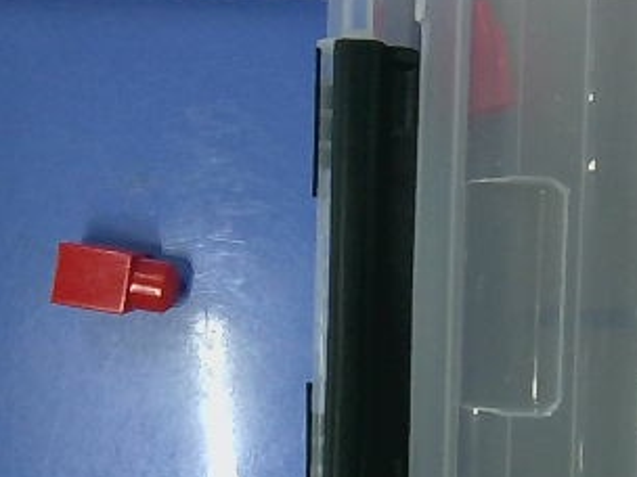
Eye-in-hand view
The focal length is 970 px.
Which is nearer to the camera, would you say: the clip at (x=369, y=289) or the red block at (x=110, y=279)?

clip

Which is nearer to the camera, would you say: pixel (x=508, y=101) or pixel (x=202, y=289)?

pixel (x=508, y=101)

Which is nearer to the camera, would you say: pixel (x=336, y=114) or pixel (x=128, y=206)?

pixel (x=336, y=114)

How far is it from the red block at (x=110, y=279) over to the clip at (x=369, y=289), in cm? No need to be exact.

20

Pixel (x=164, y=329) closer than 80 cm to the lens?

Yes

